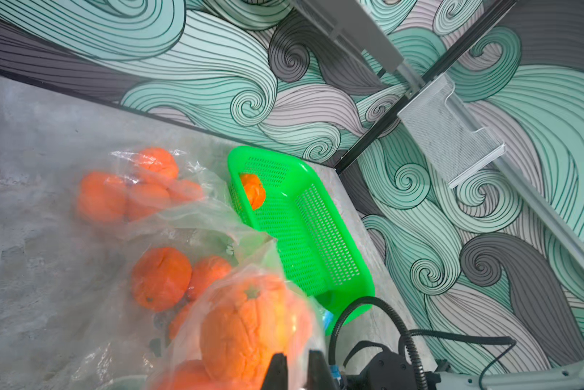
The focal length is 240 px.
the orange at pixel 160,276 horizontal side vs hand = left
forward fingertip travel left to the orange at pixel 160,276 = 18.2 cm
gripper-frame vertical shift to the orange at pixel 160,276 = down: 10.8 cm
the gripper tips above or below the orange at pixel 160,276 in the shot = below
